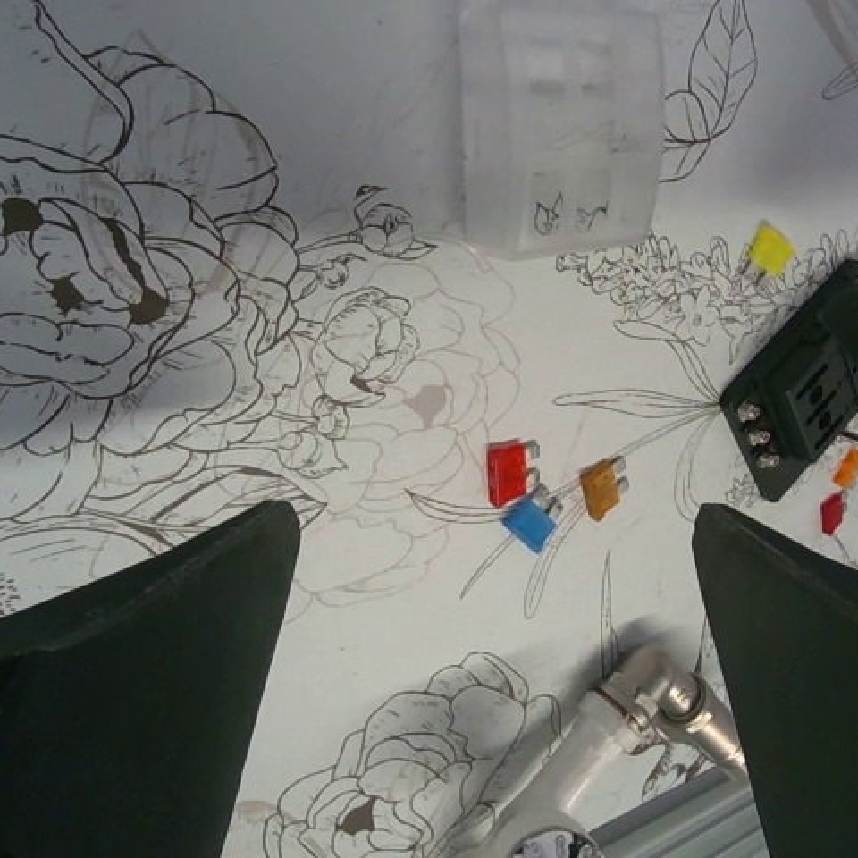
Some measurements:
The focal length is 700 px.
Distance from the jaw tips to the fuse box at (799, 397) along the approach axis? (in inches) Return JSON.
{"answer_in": 3.8}
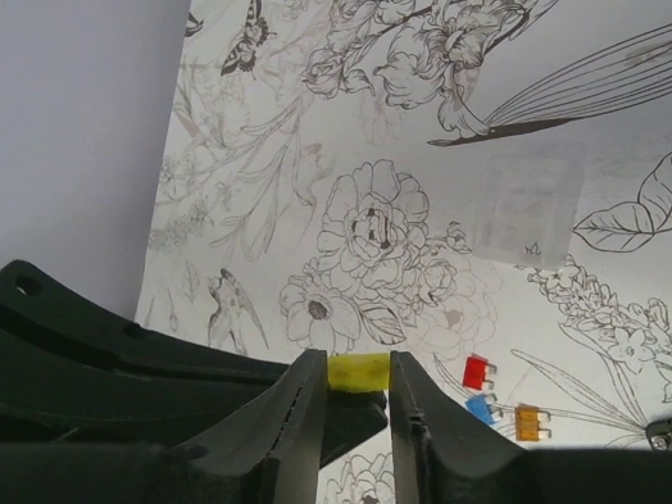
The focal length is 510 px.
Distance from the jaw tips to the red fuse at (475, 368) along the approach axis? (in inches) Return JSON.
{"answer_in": 3.4}
